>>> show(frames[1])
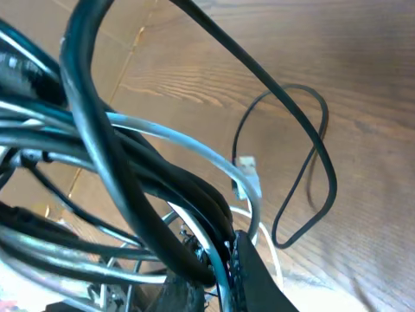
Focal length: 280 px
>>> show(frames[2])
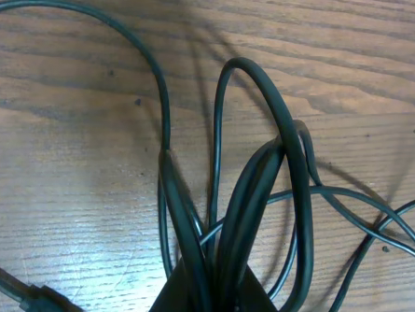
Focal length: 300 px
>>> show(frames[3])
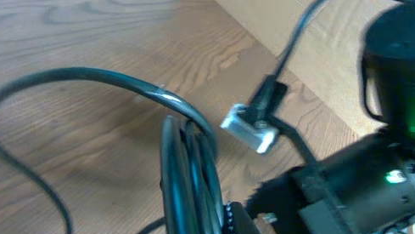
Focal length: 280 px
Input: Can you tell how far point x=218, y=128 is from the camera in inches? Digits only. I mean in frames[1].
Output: 20.2
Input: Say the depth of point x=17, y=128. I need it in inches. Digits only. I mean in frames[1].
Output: 3.0
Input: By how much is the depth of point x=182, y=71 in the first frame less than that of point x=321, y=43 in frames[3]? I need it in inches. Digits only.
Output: 5.6
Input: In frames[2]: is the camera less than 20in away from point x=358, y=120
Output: Yep
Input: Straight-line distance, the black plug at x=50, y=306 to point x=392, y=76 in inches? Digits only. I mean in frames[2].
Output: 11.0
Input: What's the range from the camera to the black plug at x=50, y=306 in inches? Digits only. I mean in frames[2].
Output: 6.7
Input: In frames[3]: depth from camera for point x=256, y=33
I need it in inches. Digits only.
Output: 35.0
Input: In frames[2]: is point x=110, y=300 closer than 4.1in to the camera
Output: Nope
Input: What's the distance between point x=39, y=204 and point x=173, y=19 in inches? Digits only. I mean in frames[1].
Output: 26.9
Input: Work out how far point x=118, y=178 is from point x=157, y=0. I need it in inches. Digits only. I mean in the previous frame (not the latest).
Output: 4.5
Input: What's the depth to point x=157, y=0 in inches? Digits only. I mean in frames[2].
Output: 7.5
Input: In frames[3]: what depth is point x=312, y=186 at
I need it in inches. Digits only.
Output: 6.3
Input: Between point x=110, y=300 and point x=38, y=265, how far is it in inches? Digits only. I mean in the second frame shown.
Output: 1.9
